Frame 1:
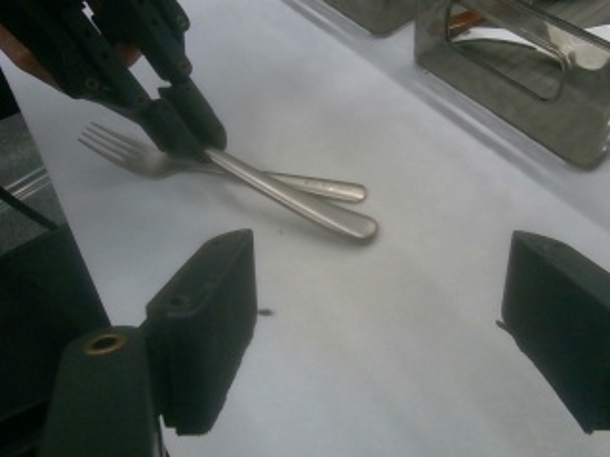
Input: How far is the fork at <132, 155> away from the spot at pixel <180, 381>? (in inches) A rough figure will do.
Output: Just about 10 in.
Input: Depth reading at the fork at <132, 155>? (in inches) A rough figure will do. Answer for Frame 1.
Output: Close to 12 in.
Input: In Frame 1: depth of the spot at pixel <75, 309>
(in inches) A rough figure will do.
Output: Close to 12 in.
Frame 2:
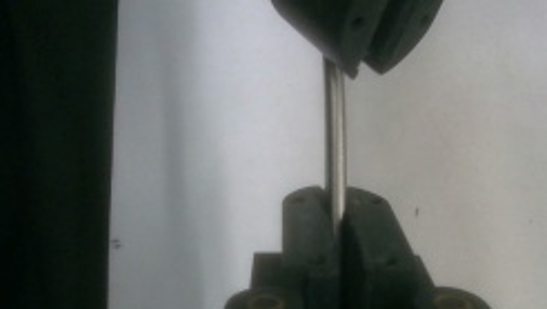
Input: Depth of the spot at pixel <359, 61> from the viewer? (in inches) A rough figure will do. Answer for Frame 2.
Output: The depth is 3 in.
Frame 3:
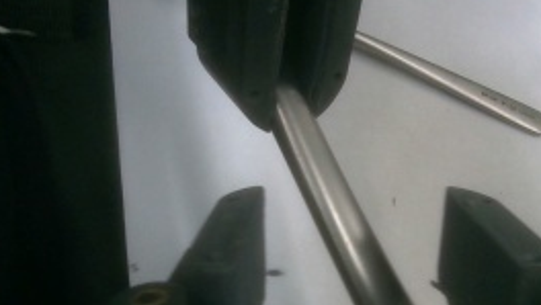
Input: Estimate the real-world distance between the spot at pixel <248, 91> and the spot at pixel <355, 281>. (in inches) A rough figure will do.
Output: ~2 in
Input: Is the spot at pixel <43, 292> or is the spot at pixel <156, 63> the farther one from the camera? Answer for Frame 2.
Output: the spot at pixel <156, 63>
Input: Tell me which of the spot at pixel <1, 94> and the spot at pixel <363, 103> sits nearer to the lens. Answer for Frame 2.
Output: The spot at pixel <1, 94> is nearer the lens.
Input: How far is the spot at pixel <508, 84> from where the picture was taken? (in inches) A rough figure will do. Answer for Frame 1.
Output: I'd say 9 in.
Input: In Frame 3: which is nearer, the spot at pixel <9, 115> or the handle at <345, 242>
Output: Closer: the handle at <345, 242>
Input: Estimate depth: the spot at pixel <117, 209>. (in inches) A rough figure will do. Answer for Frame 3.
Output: The depth is 7 in.
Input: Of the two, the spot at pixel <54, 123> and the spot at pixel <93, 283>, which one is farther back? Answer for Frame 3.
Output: Probably the spot at pixel <54, 123>.
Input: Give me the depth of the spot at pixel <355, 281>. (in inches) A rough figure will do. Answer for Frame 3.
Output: About 4 in.
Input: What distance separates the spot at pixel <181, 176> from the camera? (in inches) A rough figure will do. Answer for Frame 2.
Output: It's roughly 6 in from the lens.
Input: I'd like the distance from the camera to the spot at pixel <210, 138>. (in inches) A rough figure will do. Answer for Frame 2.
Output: 6 in or so.
